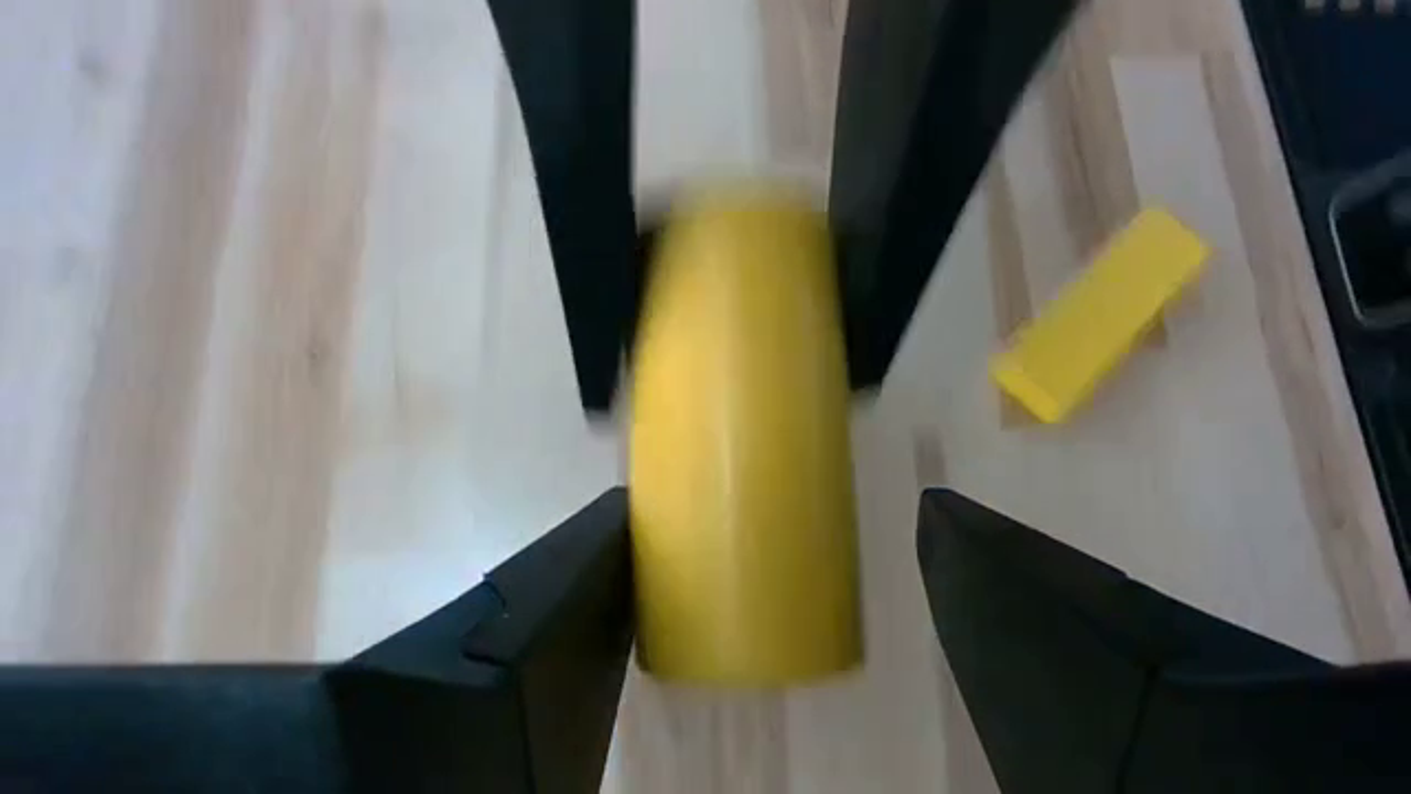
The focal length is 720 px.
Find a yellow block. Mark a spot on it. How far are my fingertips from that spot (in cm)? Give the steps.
Where the fingertips would meet: at (778, 529), depth: about 11.0 cm
Yellow block: at (1081, 338), depth: about 21.2 cm
Ahead = object depth - fingertip depth = 21.2 - 11.0 = 10.2 cm
Right of the fingertips: about 10.0 cm
Down from the fingertips: about -3.9 cm
Straight-line distance = sqrt(ahead^2 + right^2 + down^2) = sqrt(10.2^2 + 10.0^2 + (-3.9)^2) = 14.8 cm
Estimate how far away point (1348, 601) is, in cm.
20.7
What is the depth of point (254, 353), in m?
0.223
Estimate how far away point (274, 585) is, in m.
0.205
